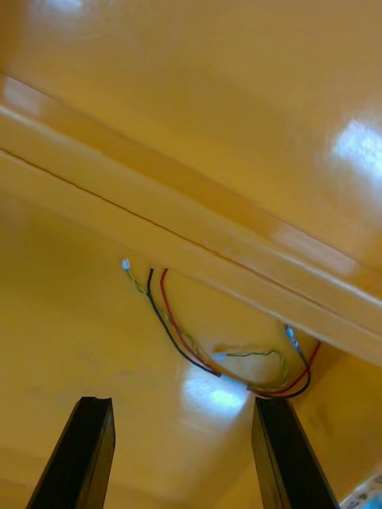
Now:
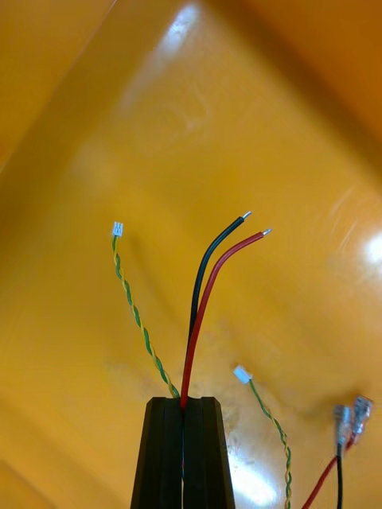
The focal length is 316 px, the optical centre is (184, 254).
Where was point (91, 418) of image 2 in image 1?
[29, 428]
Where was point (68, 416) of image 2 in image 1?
[12, 432]
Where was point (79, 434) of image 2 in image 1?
[26, 440]
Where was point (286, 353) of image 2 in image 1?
[129, 349]
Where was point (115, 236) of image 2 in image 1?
out of view
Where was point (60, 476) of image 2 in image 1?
[27, 471]
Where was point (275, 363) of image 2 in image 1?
[126, 357]
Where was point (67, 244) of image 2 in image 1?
out of view
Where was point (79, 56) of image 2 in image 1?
out of view
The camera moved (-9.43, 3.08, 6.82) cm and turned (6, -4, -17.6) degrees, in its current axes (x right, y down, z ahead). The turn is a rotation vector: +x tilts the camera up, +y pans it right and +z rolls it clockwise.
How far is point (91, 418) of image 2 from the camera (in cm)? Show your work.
Same point in image 1: (29, 428)
Lens distortion: small
With the camera's turn undone = (29, 428) rotated by (-6, 4, 17.6) degrees = (-3, 411)
Shift in x = -3 - 91 = -94 px
Pixels from centre = -3 - 184 = -187 px
Depth = (focal length × move right - pixels from centre × move ahead) / shift = (316 × (-9.43) - (-187) × 6.82) / (-94) = (-2979.88 - (-1275.34)) / (-94) = -1704.54 / (-94) = 18.1 cm
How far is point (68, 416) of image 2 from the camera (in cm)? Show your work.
Same point in image 1: (12, 432)
Lens distortion: small
With the camera's turn undone = (12, 432) rotated by (-6, 4, 17.6) degrees = (-20, 409)
Shift in x = -20 - 68 = -88 px
Pixels from centre = -20 - 184 = -204 px
Depth = (focal length × move right - pixels from centre × move ahead) / shift = (316 × (-9.43) - (-204) × 6.82) / (-88) = (-2979.88 - (-1391.28)) / (-88) = -1588.6 / (-88) = 18.1 cm
